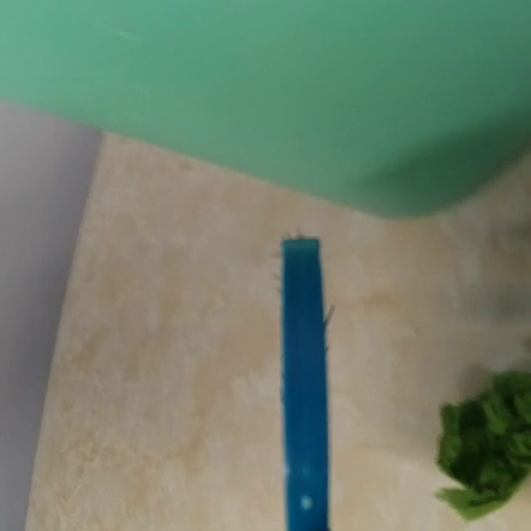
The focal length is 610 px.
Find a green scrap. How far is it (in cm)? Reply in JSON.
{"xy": [508, 439], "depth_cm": 18.1}
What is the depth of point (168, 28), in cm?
13.3
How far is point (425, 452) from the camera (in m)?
0.225
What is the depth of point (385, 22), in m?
0.150
